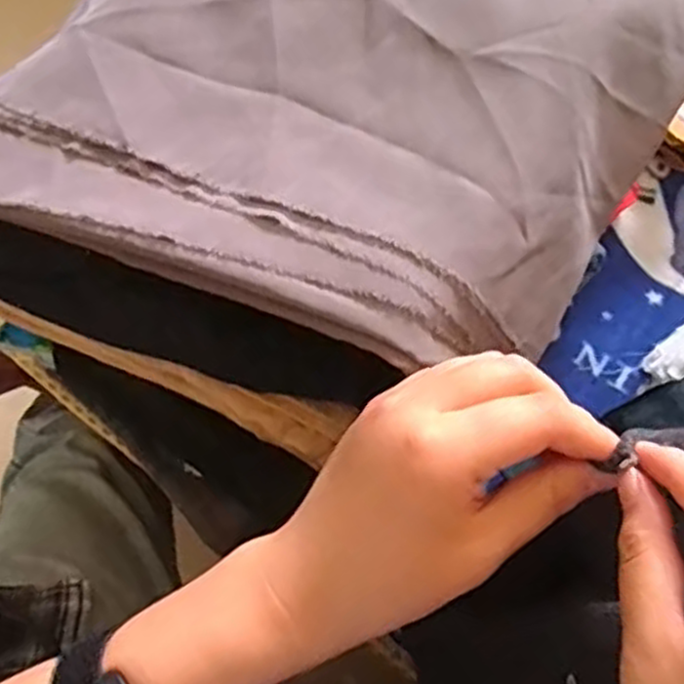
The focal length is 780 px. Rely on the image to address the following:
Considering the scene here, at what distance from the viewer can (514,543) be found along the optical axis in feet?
0.844

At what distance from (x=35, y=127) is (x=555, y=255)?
253mm

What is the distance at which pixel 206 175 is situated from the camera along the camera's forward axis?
1.161 ft

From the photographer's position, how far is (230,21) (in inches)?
15.39

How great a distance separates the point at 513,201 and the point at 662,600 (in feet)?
0.542

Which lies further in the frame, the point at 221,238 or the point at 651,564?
the point at 221,238

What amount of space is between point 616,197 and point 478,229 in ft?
0.301

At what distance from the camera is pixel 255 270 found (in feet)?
1.033

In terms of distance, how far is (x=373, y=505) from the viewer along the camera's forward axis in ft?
0.811

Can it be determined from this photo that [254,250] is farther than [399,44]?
No

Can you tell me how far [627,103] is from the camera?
13.79 inches

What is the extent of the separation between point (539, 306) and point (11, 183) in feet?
0.811

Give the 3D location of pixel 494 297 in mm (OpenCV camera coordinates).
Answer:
(63, -19, 320)

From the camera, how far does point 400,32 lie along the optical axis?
369 millimetres

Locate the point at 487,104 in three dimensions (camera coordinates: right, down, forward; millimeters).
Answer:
(64, -104, 337)

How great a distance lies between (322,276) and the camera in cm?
30.7

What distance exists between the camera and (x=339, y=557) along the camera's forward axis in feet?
0.829

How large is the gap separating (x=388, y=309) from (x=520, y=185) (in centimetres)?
8.0

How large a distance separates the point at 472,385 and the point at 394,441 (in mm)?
32

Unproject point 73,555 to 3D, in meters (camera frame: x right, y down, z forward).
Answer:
(-0.175, 0.139, 0.519)

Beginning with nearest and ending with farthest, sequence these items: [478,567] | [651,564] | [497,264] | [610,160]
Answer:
[651,564] → [478,567] → [497,264] → [610,160]

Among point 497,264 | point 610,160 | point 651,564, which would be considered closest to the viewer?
point 651,564
